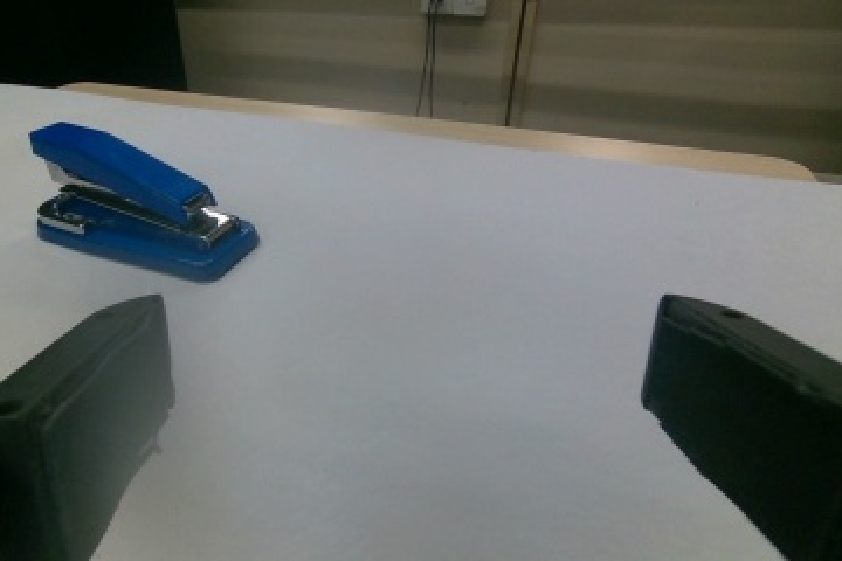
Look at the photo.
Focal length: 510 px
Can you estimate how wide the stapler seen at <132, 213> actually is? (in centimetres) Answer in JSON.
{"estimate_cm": 5.8}
